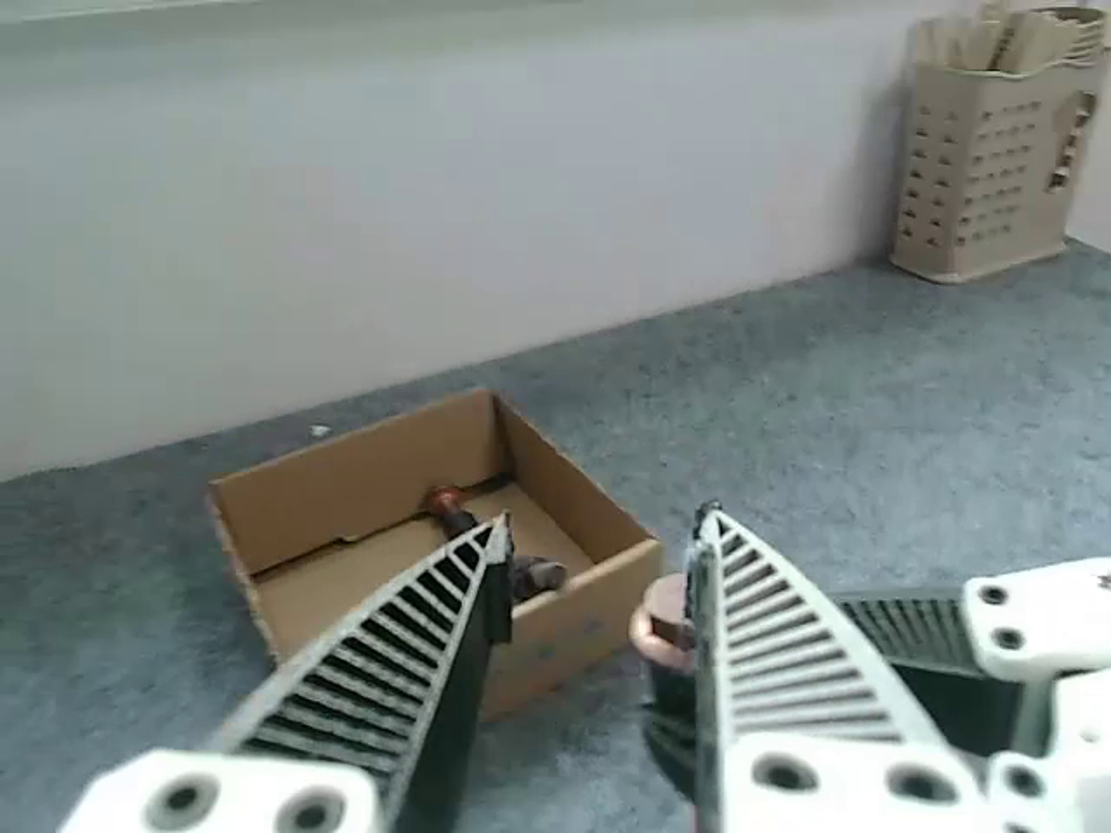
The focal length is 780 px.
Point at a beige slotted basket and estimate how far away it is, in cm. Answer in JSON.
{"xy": [999, 146], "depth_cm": 58.0}
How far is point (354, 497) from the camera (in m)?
0.399
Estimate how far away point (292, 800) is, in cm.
7.1
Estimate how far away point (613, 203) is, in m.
0.554
